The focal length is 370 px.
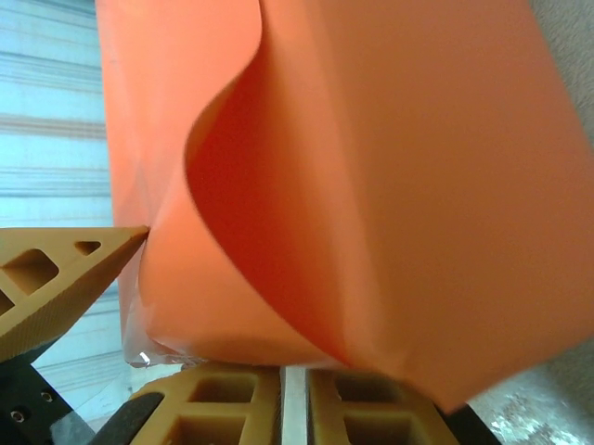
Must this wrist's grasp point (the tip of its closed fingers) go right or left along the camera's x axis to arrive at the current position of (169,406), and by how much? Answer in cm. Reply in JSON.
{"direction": "left", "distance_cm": 2.2}

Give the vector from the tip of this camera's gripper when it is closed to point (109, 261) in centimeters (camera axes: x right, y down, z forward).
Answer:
(-5.7, -2.1, 1.7)

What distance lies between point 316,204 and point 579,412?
0.086 m

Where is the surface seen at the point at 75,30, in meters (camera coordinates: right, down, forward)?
(-0.390, -0.339, 0.645)

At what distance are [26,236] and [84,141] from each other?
2.094 feet

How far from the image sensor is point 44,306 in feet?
0.324

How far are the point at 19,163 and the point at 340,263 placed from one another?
2.395ft

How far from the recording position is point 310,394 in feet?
0.221

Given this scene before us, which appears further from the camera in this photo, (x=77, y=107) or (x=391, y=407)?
(x=77, y=107)

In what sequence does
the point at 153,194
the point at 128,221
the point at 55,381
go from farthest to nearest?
1. the point at 55,381
2. the point at 128,221
3. the point at 153,194

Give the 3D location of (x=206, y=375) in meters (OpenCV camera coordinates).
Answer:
(-0.017, 0.030, 0.072)

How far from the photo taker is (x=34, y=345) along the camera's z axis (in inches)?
4.73

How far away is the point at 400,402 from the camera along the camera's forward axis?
6.3 centimetres

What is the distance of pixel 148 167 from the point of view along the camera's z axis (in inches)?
4.46

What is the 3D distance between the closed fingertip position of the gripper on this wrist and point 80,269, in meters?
0.066

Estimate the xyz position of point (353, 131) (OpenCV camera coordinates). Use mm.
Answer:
(6, -8, 35)

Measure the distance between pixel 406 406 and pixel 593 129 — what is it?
0.067 meters

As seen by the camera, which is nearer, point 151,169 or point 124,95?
point 151,169

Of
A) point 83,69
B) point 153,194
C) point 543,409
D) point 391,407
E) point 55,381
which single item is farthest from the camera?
point 83,69

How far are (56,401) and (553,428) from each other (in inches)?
6.39

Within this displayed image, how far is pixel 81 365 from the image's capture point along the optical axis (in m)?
0.625

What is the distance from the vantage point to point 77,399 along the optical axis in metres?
0.622

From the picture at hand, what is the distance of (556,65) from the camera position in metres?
0.079

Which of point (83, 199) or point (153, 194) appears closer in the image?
point (153, 194)

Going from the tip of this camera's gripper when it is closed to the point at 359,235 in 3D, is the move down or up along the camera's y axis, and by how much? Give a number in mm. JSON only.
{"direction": "up", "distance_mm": 33}

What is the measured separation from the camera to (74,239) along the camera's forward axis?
105 mm
